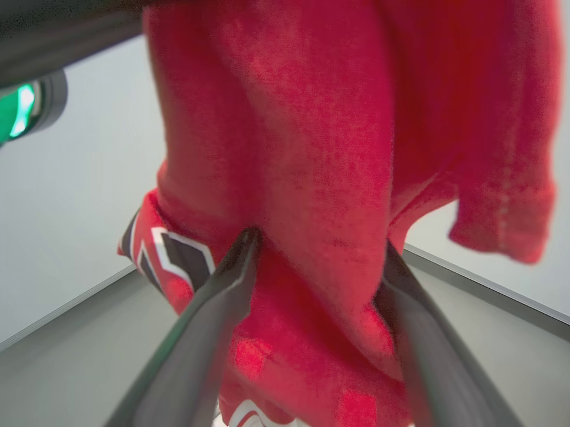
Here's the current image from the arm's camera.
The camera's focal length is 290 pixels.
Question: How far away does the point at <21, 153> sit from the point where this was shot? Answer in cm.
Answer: About 43 centimetres from the camera.

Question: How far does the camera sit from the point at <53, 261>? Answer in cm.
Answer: The point at <53, 261> sits about 53 centimetres away.

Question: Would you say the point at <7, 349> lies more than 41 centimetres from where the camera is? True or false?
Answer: true

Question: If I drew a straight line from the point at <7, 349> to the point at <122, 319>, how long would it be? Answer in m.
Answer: I'd say 0.21 metres.

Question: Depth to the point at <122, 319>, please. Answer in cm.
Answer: 63 centimetres or so.

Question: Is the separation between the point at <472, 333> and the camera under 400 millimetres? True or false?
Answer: false

